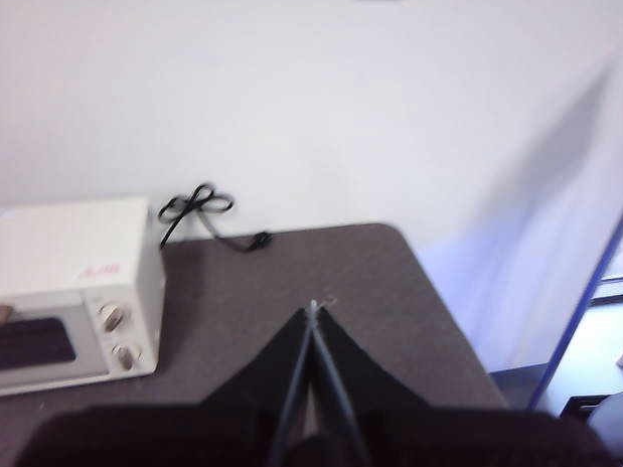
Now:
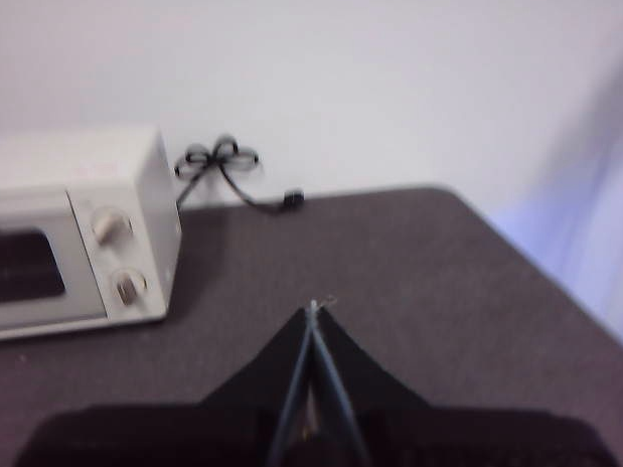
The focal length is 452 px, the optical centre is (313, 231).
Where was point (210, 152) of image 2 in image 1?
[190, 198]
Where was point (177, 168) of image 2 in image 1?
[161, 212]
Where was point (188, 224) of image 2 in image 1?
[170, 266]
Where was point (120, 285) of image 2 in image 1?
[121, 357]
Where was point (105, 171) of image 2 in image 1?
[109, 272]
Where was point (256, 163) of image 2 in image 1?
[230, 207]
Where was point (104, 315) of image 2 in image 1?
[106, 373]
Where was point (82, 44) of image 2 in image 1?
[74, 111]
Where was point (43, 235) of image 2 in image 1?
[59, 319]
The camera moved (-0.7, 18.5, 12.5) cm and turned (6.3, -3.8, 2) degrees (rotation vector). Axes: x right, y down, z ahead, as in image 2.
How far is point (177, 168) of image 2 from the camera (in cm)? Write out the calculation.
Match in image 1: (161, 212)
Lens distortion: small
With the camera's turn undone = (161, 212) rotated by (-6.3, 3.8, -2) degrees = (194, 266)
Disparity in y = 266 - 168 = 98 px
Pixels from centre = 266 - 231 = 35 px
Depth = (focal length · move down - pixels from centre · move ahead) / disparity = (452 · 18.5 - 35 · 12.5) / 98 = (8362 - 437.5) / 98 = 7924.5 / 98 = 80.9 cm
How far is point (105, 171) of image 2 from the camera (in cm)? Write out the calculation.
Match in image 1: (109, 272)
Lens distortion: small
With the camera's turn undone = (109, 272) rotated by (-6.3, 3.8, -2) degrees = (143, 328)
Disparity in y = 328 - 171 = 157 px
Pixels from centre = 328 - 231 = 97 px
Depth = (focal length · move down - pixels from centre · move ahead) / disparity = (452 · 18.5 - 97 · 12.5) / 157 = (8362 - 1212.5) / 157 = 7149.5 / 157 = 45.5 cm
